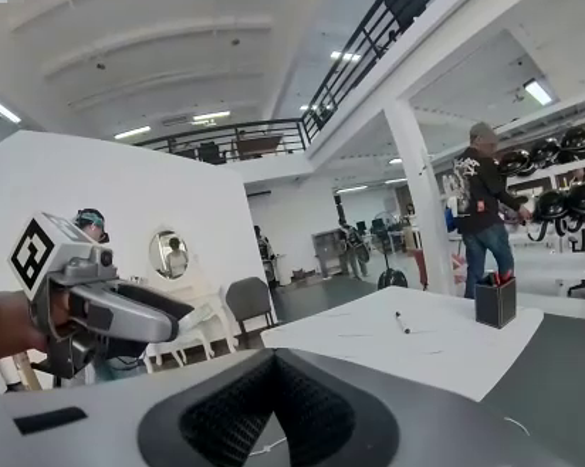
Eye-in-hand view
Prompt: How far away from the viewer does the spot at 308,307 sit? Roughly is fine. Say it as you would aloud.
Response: Three hundred twenty-five centimetres

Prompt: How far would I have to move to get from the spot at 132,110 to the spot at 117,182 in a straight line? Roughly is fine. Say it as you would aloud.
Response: Five hundred forty-seven centimetres

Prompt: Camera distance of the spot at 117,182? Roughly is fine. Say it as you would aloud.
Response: Two hundred nine centimetres

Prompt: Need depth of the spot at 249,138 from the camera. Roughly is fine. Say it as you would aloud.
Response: Four hundred thirty-nine centimetres

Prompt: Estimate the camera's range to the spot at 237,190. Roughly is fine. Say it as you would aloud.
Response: Two hundred sixty-four centimetres

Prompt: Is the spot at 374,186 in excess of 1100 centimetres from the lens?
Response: Nope

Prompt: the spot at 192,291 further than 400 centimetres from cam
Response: Nope

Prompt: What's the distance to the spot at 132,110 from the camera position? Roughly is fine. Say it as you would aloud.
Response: Five hundred thirty centimetres

